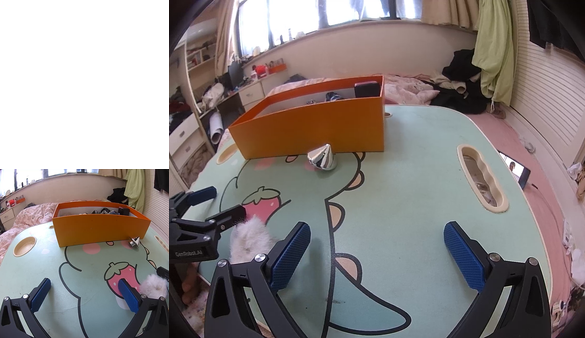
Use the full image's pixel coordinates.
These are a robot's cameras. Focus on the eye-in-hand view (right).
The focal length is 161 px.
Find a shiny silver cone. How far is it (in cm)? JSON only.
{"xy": [323, 159], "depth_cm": 15.5}
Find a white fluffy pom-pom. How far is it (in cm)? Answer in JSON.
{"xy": [250, 239], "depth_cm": 8.3}
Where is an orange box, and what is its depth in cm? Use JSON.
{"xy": [315, 130], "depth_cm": 16.6}
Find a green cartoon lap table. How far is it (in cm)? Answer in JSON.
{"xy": [403, 182], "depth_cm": 15.3}
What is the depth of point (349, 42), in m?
0.996
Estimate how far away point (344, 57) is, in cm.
109.9
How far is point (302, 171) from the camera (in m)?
0.173
